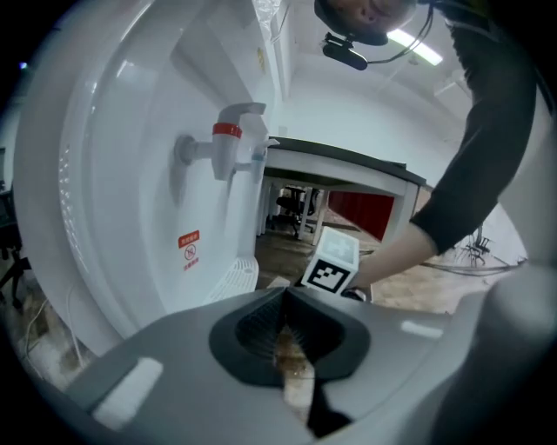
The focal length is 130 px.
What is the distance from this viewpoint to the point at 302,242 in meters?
1.462

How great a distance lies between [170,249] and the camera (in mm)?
104

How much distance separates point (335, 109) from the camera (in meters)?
1.612

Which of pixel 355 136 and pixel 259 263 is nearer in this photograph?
pixel 259 263

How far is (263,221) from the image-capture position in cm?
148.9

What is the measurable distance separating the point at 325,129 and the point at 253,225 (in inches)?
86.12

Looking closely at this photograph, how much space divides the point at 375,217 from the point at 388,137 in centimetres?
228.5

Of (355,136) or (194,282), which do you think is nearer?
(194,282)

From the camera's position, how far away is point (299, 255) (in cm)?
120.1

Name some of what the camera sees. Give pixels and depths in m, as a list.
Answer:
- red tap (228, 142): 0.088 m
- slotted drip tray (233, 276): 0.240 m

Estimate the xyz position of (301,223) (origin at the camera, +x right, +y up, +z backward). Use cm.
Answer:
(25.1, -1.6, -151.7)

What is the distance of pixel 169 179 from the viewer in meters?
0.090

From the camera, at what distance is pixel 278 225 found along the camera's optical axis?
1.884m

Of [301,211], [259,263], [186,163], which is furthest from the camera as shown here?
[301,211]

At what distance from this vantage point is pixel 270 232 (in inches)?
62.86

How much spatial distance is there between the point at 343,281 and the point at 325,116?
2.371m

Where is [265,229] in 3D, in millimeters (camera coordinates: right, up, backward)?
(-178, -78, -1537)

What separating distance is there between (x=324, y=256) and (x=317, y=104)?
2.443 metres
